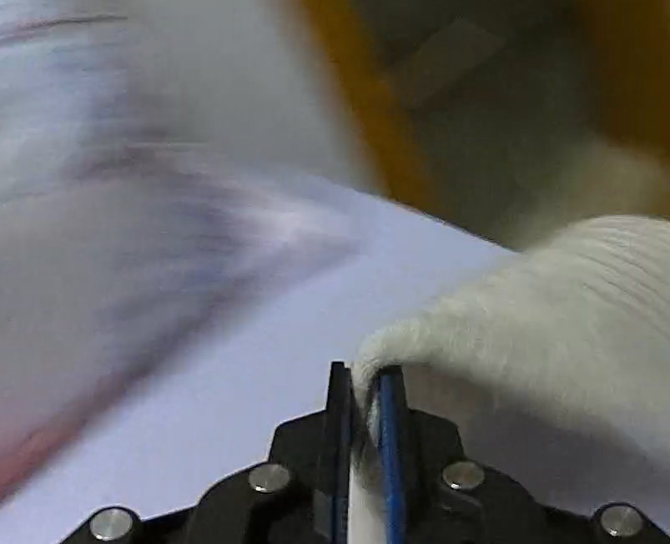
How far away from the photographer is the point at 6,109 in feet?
0.704

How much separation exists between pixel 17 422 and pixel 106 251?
13.3 cm

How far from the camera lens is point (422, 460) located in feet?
0.289

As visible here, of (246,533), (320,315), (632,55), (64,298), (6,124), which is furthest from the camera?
(632,55)

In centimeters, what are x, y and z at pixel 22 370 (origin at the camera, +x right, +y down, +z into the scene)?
(-18.3, 5.8, 25.6)

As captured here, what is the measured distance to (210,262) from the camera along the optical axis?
0.967ft

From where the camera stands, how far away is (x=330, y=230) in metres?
0.332

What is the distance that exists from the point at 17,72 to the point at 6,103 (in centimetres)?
1.7

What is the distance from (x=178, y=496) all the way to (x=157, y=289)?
115mm

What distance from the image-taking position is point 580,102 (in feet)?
4.286

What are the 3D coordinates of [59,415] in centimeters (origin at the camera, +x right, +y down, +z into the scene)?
(-17.7, 9.2, 28.7)

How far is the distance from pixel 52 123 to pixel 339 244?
18.9 centimetres

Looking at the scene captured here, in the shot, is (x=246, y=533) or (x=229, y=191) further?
(x=229, y=191)

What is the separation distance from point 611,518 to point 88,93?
0.921 ft

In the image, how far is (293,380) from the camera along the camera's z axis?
26.7cm

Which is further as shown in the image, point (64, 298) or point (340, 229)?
point (340, 229)

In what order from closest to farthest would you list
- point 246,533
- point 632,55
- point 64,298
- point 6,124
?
point 246,533
point 6,124
point 64,298
point 632,55

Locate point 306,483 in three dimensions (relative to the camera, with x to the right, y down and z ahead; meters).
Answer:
(-0.005, 0.037, 0.084)

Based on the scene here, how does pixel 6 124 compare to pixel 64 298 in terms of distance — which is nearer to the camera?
pixel 6 124

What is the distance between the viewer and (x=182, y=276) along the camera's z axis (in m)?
0.284

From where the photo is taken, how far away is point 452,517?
7.4 centimetres

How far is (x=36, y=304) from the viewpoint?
24.6 centimetres

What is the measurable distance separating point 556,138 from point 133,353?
4.082ft
